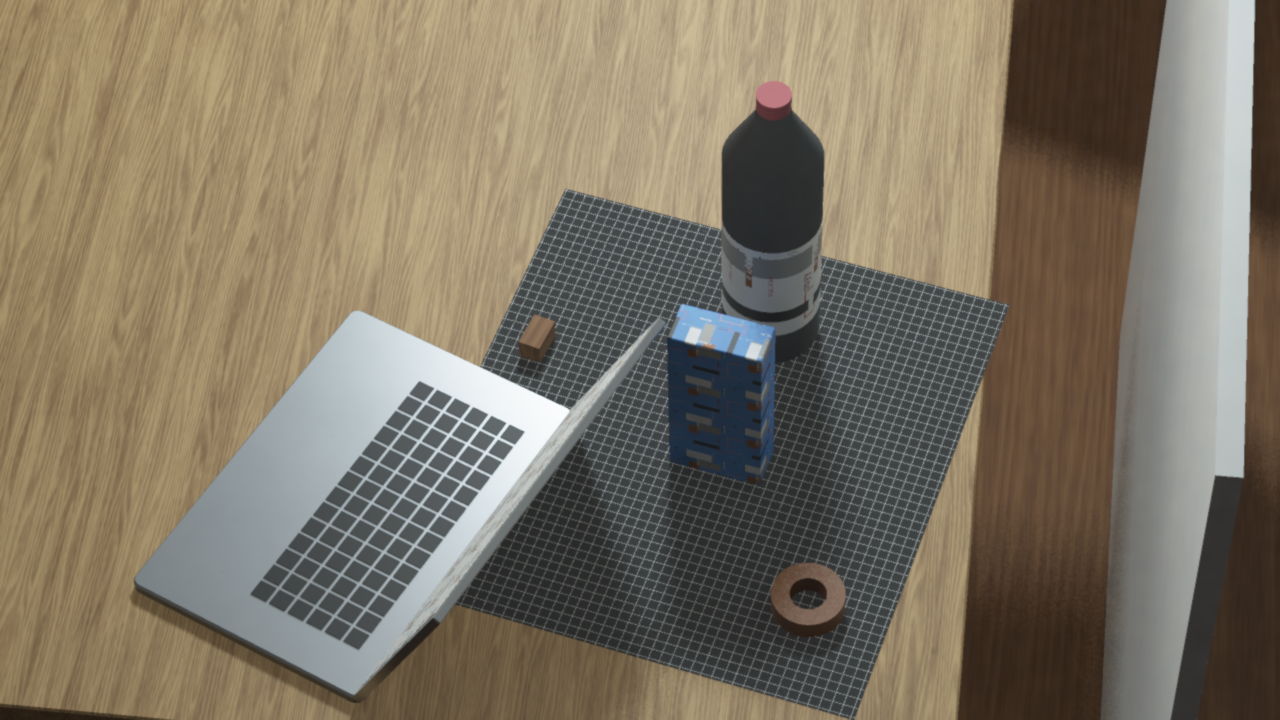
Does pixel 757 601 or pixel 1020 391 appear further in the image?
pixel 1020 391

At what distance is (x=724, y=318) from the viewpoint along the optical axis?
3061 millimetres

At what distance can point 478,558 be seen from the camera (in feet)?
9.473

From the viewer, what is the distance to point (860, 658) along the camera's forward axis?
10.050 ft

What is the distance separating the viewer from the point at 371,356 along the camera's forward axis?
325.4cm

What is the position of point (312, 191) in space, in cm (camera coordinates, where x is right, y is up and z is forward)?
(-30.5, 15.7, 338.9)

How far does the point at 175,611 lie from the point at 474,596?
25.5 cm

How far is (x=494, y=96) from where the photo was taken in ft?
11.340

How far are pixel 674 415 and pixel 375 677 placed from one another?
1.174 ft

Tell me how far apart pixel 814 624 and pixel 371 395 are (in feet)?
1.509

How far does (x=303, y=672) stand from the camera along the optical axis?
120.20 inches

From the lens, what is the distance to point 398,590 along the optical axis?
10.165 feet

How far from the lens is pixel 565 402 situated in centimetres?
323.3

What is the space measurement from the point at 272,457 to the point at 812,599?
0.491m

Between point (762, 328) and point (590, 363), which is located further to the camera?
point (590, 363)

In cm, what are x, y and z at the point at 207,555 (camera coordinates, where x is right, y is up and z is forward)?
(-37.1, -16.8, 312.5)

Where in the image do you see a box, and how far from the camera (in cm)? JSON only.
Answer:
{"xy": [721, 394], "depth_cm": 308.7}

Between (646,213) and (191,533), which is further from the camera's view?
(646,213)
